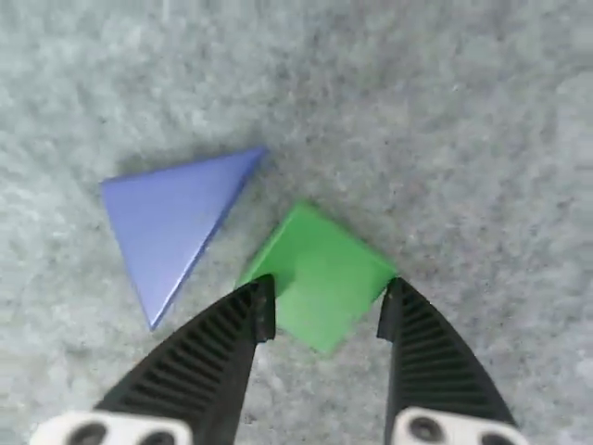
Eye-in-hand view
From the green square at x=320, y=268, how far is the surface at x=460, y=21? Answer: Around 0.076 meters.
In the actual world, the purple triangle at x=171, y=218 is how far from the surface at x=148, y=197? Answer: Roughly 0.009 meters in a straight line.
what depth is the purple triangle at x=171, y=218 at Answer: I'd say 0.122 meters.
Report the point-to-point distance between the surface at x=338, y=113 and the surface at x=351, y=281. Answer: Looks like 0.049 meters.
